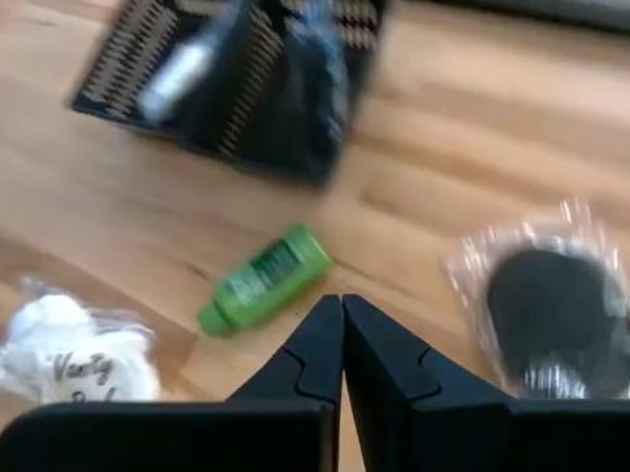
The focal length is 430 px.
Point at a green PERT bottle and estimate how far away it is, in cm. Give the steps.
Pixel: (276, 275)
Edges: (205, 330), (318, 242)
Size in the image = sqrt((318 - 205)^2 + (330 - 242)^2) = 143 px
Physical size ≈ 9.7 cm
Distance = focal length * physical size / size in the image = 430 * 9.7 / 143 = 29.2 cm
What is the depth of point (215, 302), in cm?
28.8
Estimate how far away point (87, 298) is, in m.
0.339
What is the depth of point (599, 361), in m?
0.242
